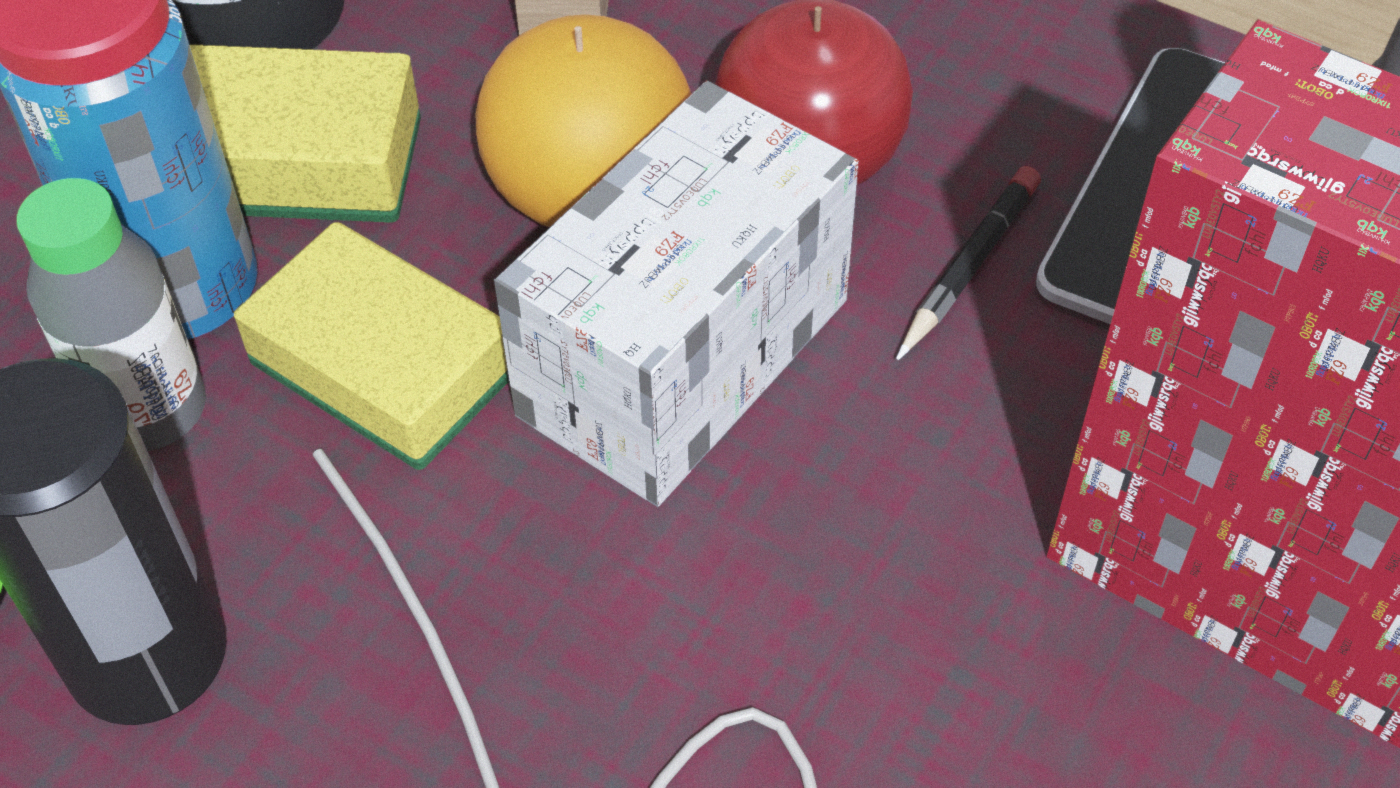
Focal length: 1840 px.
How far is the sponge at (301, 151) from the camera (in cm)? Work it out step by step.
Physical span ≈ 6.7 cm
Edges: (299, 217), (306, 50)
Span in pixels = √((306 − 299)² + (217 − 50)²) = 167 px
Depth = focal length × physical span / span in pixels = 1840 × 6.7 / 167 = 73.8 cm
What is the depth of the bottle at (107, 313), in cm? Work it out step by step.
Physical span ≈ 4.3 cm
Edges: (48, 341), (166, 287)
Span in pixels = √((166 − 48)² + (341 − 287)²) = 130 px
Depth = focal length × physical span / span in pixels = 1840 × 4.3 / 130 = 60.9 cm
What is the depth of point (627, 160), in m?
0.637
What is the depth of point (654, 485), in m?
0.634
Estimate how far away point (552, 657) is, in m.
0.611
